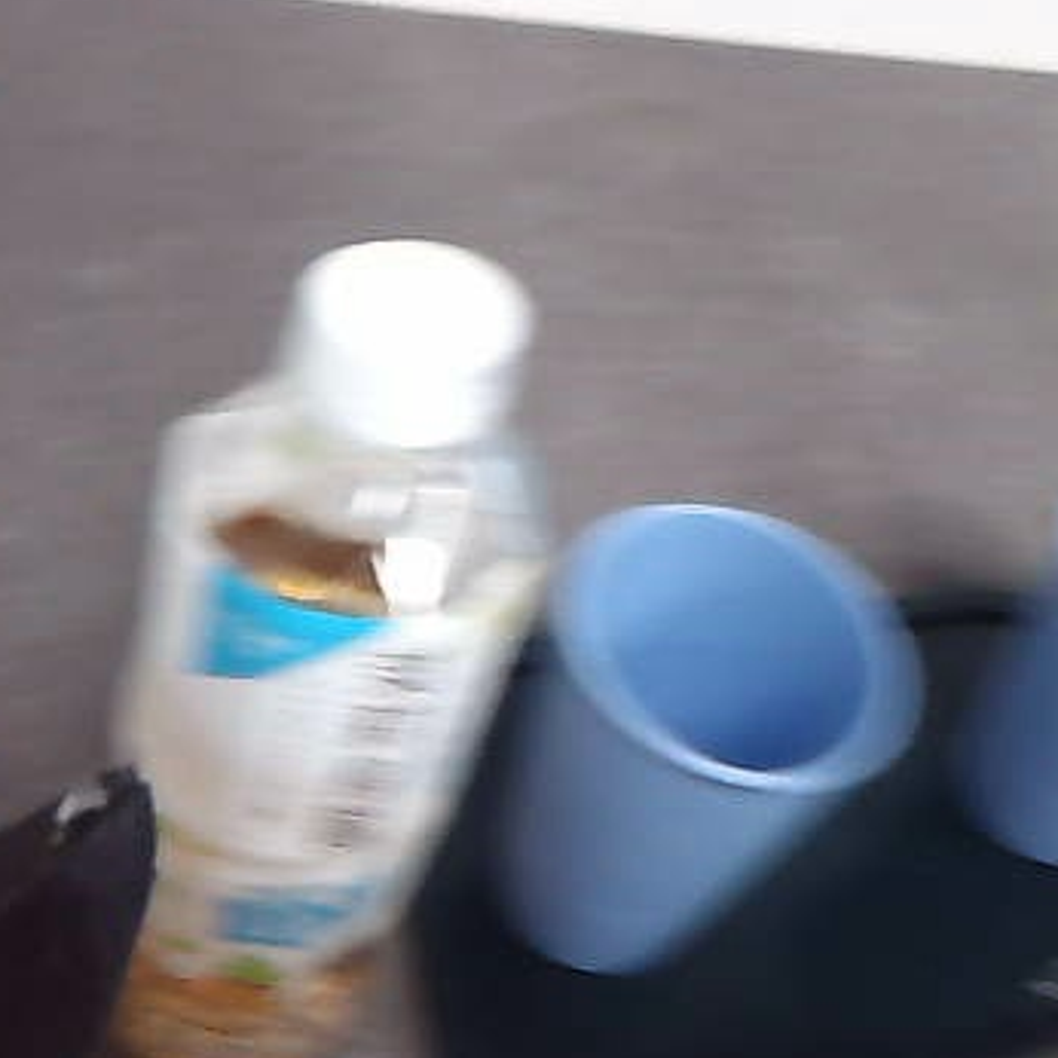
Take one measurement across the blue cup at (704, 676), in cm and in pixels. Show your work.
Actual span ~ 12.3 cm
Opposite edges: (500, 858), (841, 556)
Span in pixels = sqrt((841 - 500)**2 + (858 - 556)**2) = 456 px
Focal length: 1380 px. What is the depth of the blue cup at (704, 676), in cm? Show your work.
Depth = focal length * actual span / span in pixels = 1380 * 12.3 / 456 = 37.2 cm
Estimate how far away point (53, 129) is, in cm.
57.5
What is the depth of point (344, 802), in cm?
23.1
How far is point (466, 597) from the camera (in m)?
0.212
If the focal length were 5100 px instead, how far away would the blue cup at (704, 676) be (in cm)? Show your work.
Depth = focal length * actual span / span in pixels = 5100 * 12.3 / 456 = 137.6 cm
